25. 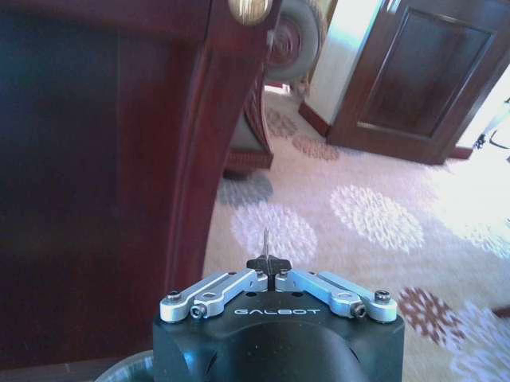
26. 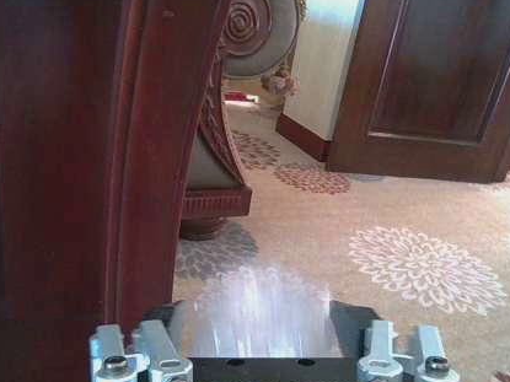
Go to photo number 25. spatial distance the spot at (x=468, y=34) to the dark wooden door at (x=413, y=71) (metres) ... 0.3
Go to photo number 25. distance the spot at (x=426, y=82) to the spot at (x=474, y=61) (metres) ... 0.3
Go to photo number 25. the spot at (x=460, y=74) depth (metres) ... 1.8
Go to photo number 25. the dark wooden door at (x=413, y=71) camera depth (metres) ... 1.7
